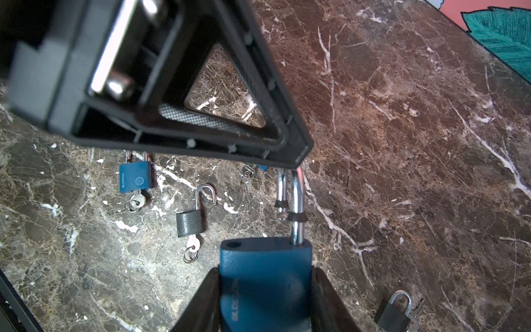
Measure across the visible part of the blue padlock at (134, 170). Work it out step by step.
True size ≈ 3.9 cm
Edge pixels: (119, 172), (150, 170)
Apparent size = √((150 − 119)² + (172 − 170)²) = 31 px
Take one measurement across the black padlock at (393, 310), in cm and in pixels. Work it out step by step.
True size ≈ 4.2 cm
Edge pixels: (378, 309), (410, 312)
Apparent size = √((410 − 378)² + (312 − 309)²) = 32 px
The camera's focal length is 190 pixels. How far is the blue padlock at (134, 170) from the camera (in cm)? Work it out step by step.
Depth = focal length × true size ÷ apparent size = 190 × 3.9 ÷ 31 = 23.9 cm
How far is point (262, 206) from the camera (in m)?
0.25
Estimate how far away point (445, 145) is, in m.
0.27
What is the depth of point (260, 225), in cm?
24.7
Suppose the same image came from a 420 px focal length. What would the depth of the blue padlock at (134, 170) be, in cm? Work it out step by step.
Depth = focal length × true size ÷ apparent size = 420 × 3.9 ÷ 31 = 52.8 cm
